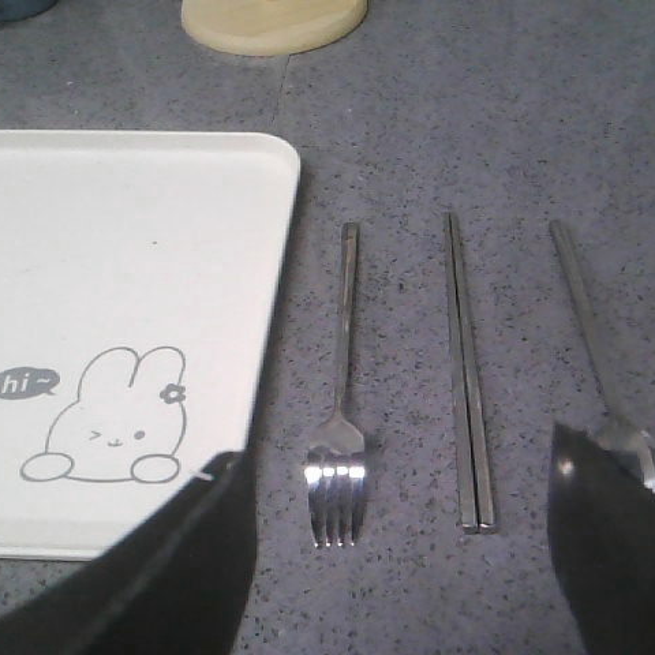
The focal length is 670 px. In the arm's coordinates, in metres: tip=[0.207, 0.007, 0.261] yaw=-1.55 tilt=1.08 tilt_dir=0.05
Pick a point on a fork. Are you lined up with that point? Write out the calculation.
Fork: pixel (336, 437)
Going straight down, the gripper lands: below the image
Error right in the image ≈ -0.039 m
Error up in the image ≈ 0.098 m
Image right, in the arm's axes = (cos(yaw), sin(yaw)) = (cos(-1.55), sin(-1.55)) = (0.021, -1.000)
Image up, in the arm's axes = (-sin(yaw), cos(yaw)) = (1.000, 0.021)
Move = error right × image right + error up × image up = -0.039 × (0.021, -1.000) + 0.098 × (1.000, 0.021) = (0.097, 0.041) m
New position = tip + move = (0.207, 0.007) + (0.097, 0.041) = (0.304, 0.048) m
Length of the move = √(0.097² + 0.041²) = 0.105 m
Lined up (within 0.02 m)? 0.105 ≥ 0.02, so no
